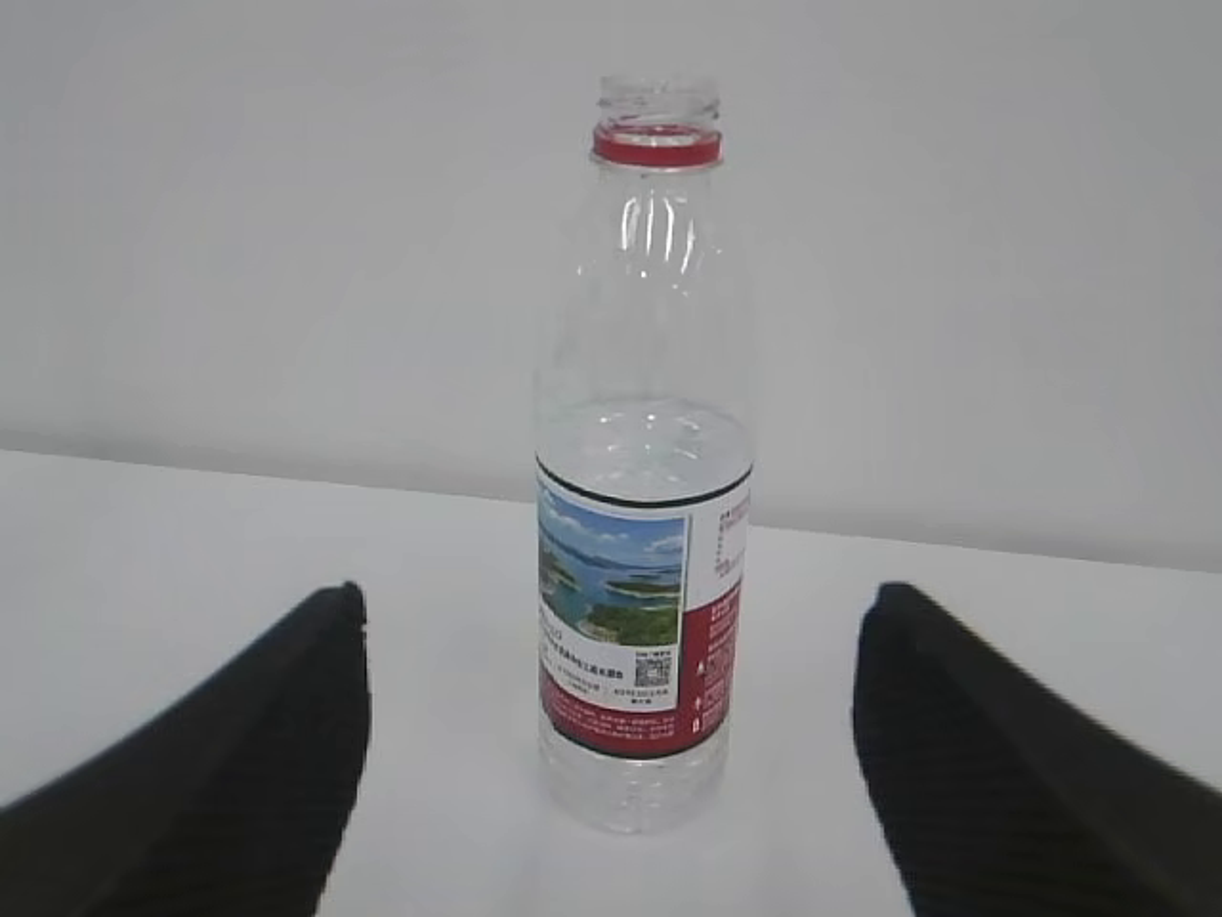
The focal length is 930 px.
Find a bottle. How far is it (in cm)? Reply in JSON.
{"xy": [642, 440], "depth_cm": 24.1}
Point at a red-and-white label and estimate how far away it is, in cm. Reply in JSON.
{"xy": [638, 581], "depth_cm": 25.3}
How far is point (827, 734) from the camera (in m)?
0.34
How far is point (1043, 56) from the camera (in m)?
0.37
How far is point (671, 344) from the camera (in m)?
0.24
